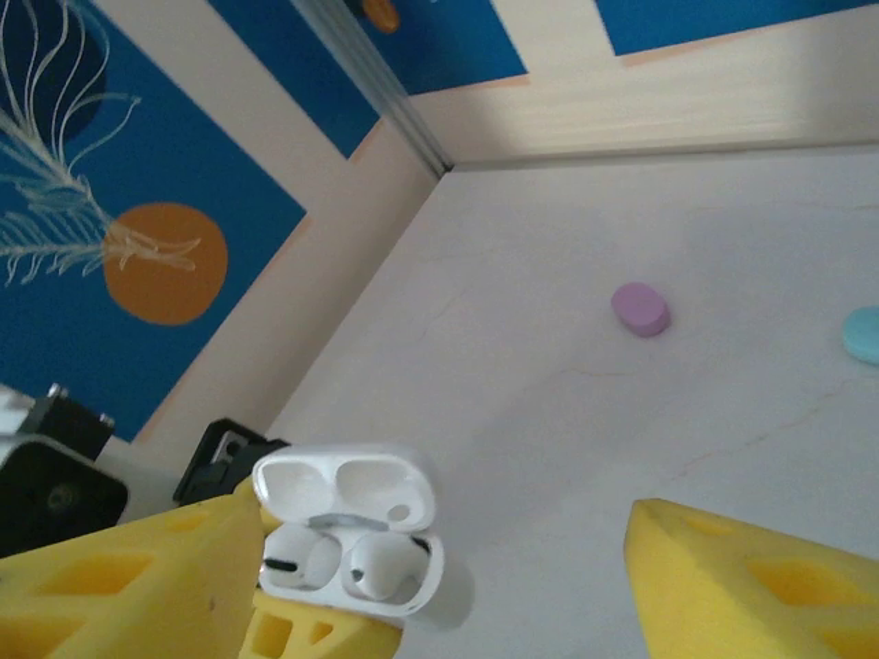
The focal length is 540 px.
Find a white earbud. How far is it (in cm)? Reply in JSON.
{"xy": [300, 556], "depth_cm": 13.9}
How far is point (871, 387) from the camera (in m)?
0.39
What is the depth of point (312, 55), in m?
0.79
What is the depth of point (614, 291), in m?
0.58
